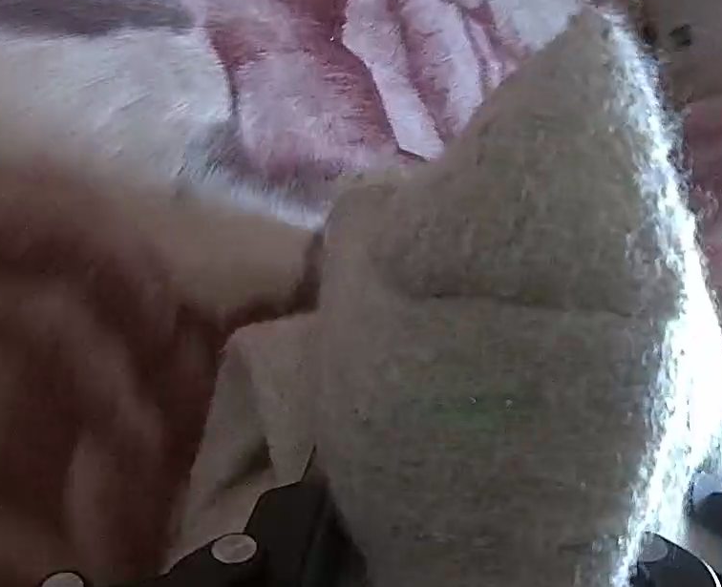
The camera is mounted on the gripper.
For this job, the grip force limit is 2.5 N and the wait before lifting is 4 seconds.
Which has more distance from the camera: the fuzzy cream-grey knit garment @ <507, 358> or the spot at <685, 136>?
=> the spot at <685, 136>
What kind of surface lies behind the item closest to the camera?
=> A soft, plush red and white blanket
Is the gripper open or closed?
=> The gripper looks open, with its dark parts apart on either side of the fabric.
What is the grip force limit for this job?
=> The grip force limit is 2.5 N.
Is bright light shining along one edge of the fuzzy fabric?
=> Yes, it is.
